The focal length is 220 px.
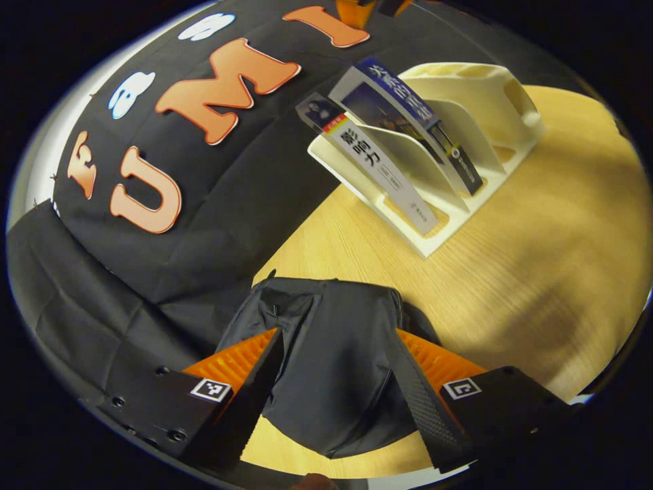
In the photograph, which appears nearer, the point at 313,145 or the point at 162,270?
the point at 313,145

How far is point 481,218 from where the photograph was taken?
8.35 inches

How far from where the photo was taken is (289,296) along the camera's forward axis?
1.312 feet

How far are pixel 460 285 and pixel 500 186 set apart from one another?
16.0 centimetres

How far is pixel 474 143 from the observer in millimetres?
204

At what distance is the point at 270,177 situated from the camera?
24.72 inches

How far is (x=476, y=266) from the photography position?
0.19m

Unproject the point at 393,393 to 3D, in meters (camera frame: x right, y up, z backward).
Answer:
(0.060, -0.150, -0.146)

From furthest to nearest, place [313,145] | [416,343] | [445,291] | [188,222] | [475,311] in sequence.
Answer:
[188,222] → [313,145] → [445,291] → [475,311] → [416,343]

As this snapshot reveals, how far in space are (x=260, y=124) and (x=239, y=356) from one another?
63.8 cm

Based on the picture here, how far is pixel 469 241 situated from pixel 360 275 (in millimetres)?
179

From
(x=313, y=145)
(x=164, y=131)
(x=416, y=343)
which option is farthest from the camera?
(x=164, y=131)

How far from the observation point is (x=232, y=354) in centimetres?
9.9

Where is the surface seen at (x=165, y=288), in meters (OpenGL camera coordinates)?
(-0.759, -0.225, -0.802)

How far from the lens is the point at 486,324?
0.14 metres

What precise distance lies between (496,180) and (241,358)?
1.121ft

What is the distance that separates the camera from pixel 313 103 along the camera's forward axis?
18.0 cm

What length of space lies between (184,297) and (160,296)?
144 mm

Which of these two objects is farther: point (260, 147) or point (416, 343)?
point (260, 147)

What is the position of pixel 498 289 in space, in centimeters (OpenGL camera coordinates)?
(16.1, -4.6, -15.4)

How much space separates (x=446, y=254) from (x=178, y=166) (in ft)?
2.43

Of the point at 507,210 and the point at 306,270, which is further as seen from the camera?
the point at 306,270

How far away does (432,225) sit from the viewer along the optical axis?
26.5cm
